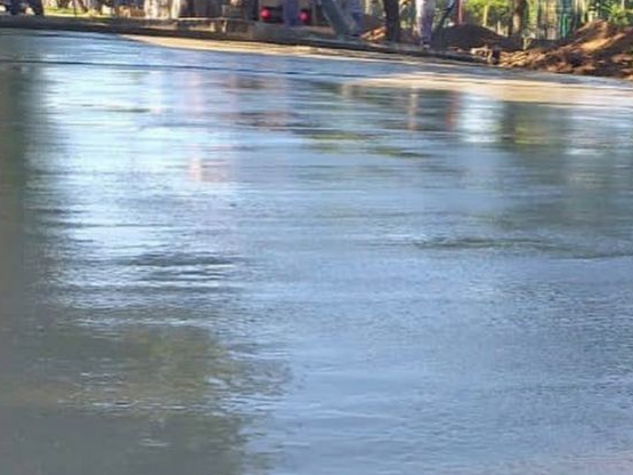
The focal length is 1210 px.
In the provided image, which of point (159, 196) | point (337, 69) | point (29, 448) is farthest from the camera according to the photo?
point (337, 69)

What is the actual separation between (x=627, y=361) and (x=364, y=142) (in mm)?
4063

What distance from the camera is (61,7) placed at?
7660 cm

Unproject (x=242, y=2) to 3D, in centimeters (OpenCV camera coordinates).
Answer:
(-154, -488, 2545)

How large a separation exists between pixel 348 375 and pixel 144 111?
5276mm

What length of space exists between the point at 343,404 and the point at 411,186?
2.80 m

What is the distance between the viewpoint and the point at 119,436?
2.31m

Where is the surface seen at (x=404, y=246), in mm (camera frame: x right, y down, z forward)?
(293, 29, 4044)

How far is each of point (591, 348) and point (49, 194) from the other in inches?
93.5

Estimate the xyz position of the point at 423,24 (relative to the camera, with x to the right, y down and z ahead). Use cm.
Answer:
(224, -444, 2540)

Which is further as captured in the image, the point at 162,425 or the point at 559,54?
the point at 559,54

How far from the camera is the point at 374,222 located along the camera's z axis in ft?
14.6

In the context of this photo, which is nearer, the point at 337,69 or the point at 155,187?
the point at 155,187

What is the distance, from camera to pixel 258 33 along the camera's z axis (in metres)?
21.5

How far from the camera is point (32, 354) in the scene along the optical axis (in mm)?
2748

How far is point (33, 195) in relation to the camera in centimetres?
454

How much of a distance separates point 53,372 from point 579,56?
77.0 feet

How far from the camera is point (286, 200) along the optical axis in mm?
4765

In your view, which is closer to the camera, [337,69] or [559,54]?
[337,69]

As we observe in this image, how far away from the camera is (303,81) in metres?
11.5

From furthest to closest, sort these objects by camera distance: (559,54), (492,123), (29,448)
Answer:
(559,54) > (492,123) > (29,448)

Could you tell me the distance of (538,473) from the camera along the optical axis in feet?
7.24

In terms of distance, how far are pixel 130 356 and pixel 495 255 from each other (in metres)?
1.56
